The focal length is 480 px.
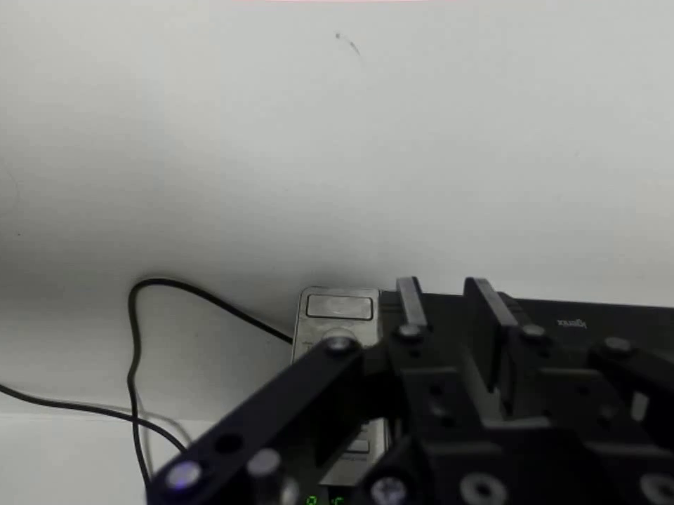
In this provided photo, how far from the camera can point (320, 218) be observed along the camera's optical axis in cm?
42.3

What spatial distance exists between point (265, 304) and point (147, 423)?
264mm

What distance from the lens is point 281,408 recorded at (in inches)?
3.78

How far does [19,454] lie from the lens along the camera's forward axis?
2.117 ft

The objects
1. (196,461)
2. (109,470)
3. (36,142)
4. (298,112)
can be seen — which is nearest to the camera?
(196,461)

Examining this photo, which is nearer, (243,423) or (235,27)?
(243,423)

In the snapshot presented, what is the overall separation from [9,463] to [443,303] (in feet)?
1.980

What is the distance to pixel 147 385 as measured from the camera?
0.621 m

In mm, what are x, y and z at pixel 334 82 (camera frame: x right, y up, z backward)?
(-2, 120, -338)

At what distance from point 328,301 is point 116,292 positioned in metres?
0.225

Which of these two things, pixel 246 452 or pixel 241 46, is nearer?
pixel 246 452

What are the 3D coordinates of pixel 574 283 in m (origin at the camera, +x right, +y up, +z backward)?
(0.235, -0.031, -0.469)

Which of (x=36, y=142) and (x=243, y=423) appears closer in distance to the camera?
(x=243, y=423)

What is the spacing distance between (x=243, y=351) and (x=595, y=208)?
0.397 meters

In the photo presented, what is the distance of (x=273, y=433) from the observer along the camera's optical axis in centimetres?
8.9

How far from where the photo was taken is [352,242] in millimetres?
442

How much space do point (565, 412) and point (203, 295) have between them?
1.455ft

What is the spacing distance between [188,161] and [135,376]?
13.59 inches

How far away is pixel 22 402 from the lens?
2.148 feet

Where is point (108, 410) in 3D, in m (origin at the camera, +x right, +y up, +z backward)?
(-0.303, -0.210, -0.646)

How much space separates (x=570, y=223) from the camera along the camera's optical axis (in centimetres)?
41.8

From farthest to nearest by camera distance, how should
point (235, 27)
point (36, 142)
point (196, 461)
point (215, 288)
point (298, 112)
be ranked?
point (215, 288) → point (36, 142) → point (298, 112) → point (235, 27) → point (196, 461)

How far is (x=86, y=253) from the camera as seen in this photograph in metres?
0.462
